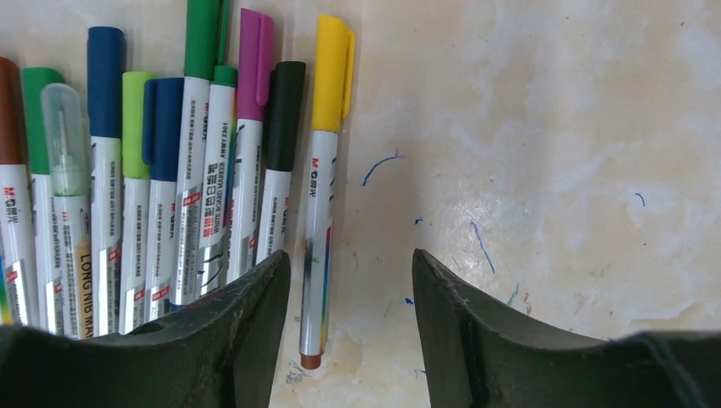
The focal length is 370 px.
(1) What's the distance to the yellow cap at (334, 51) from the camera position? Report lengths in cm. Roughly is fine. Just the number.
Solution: 14
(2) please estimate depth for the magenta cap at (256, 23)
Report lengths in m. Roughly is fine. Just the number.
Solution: 0.14
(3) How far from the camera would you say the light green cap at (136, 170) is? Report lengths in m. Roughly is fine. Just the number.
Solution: 0.15
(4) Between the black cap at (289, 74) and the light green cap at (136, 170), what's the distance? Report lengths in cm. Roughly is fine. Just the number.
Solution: 7
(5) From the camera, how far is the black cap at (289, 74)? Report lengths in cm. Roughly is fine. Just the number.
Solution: 14
